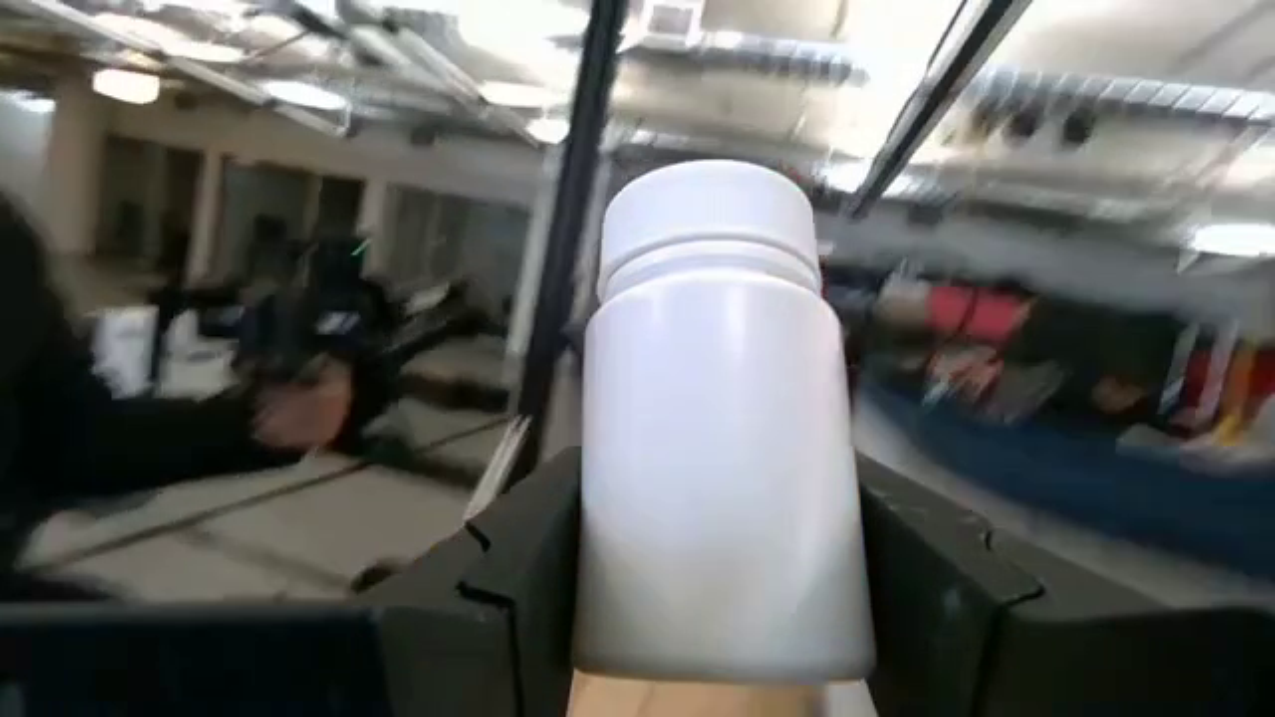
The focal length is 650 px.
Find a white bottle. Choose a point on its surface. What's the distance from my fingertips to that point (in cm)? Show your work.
Where the fingertips would meet: pixel (703, 471), depth ~ 10.9 cm
White bottle: pixel (724, 576), depth ~ 7.8 cm
Ahead = object depth - fingertip depth = 7.8 - 10.9 = -3.1 cm
Right of the fingertips ~ 0.0 cm
Down from the fingertips ~ 0.8 cm
Total distance = sqrt(ahead**2 + right**2 + down**2) = sqrt((-3.1)**2 + 0.0**2 + 0.8**2) = 3.2 cm
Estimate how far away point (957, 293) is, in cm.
215.2
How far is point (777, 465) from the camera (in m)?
0.083
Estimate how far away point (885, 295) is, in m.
2.201
